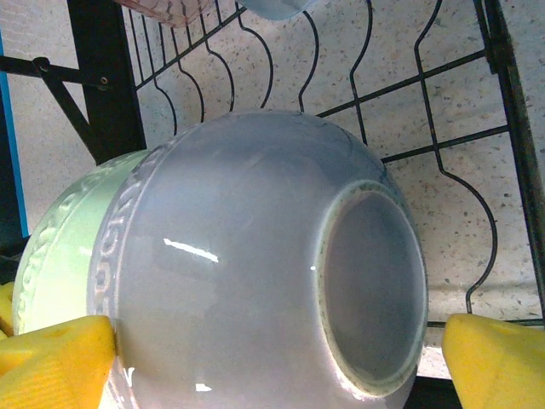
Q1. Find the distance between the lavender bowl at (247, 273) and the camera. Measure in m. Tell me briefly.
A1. About 0.083 m.

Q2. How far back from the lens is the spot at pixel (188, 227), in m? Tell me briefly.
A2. Looks like 0.087 m.

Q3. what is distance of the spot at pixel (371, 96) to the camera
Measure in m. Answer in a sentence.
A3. I'd say 0.206 m.

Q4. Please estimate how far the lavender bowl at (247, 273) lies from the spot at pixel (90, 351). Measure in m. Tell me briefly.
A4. Best guess: 0.043 m.

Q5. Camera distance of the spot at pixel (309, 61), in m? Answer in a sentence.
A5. I'd say 0.229 m.

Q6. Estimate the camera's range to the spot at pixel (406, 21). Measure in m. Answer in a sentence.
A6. I'd say 0.189 m.

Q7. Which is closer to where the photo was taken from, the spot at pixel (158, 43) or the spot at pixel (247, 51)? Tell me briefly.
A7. Looks like the spot at pixel (247, 51).

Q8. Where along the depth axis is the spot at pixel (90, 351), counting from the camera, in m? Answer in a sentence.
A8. It's roughly 0.082 m from the lens.

